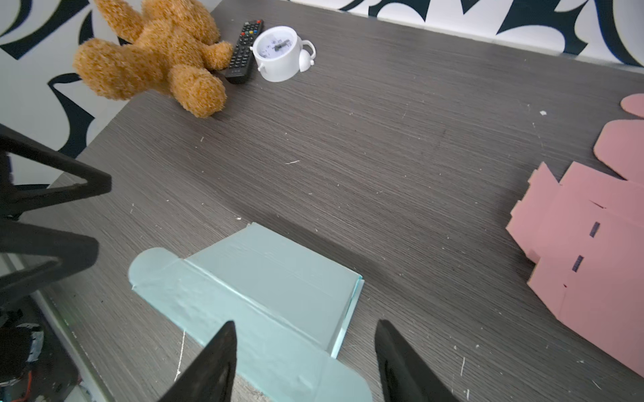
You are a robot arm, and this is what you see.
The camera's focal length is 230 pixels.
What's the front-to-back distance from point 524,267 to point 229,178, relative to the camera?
Around 12.3 centimeters, I think.
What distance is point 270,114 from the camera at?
Point 270,114 sits about 40.7 centimeters away.
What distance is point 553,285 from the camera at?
I'd estimate 23.1 centimeters.
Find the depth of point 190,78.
Point 190,78 sits about 35.8 centimeters away.
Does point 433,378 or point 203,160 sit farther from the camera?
That's point 203,160.
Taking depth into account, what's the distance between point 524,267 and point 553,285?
roughly 2.6 centimeters
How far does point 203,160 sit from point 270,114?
Roughly 14.1 centimeters in a straight line.
